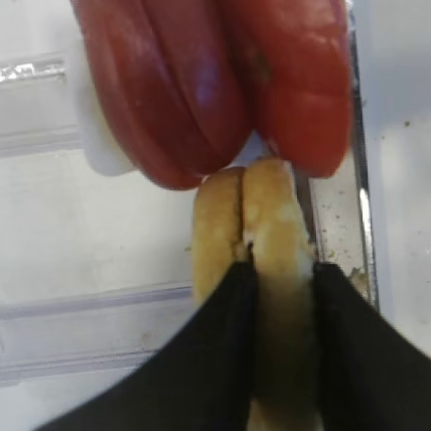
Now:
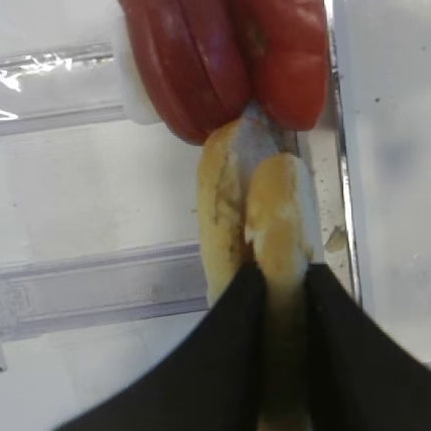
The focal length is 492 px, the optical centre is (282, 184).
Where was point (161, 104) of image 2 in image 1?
[134, 152]
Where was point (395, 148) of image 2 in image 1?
[427, 181]
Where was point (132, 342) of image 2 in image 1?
hidden
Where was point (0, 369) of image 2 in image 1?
out of view
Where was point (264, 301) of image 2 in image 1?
on the gripper
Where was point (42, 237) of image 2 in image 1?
[13, 277]
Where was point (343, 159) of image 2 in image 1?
[364, 192]
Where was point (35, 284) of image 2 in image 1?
[8, 328]
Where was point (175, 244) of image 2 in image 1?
[166, 286]
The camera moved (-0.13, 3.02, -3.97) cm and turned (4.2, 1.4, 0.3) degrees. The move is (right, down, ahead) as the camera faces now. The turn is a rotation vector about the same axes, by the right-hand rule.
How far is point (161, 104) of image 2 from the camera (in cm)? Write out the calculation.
Same point in image 1: (134, 152)
Lens distortion: small
With the camera's turn undone = (134, 152) rotated by (-4.2, -1.4, -0.3) degrees = (121, 189)
Disparity in y = 189 - 104 = 85 px
Pixels from centre = 189 - 184 = 5 px
Depth = (focal length * move down - pixels from centre * move ahead) / disparity = (492 * 3.02 - 5 * (-3.97)) / 85 = (1485.84 - (-19.85)) / 85 = 1505.69 / 85 = 17.7 cm
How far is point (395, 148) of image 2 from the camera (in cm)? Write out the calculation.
Same point in image 1: (427, 181)
Lens distortion: small
With the camera's turn undone = (427, 181) rotated by (-4.2, -1.4, -0.3) degrees = (414, 216)
Disparity in y = 216 - 148 = 68 px
Pixels from centre = 216 - 184 = 32 px
Depth = (focal length * move down - pixels from centre * move ahead) / disparity = (492 * 3.02 - 32 * (-3.97)) / 68 = (1485.84 - (-127.04)) / 68 = 1612.88 / 68 = 23.7 cm
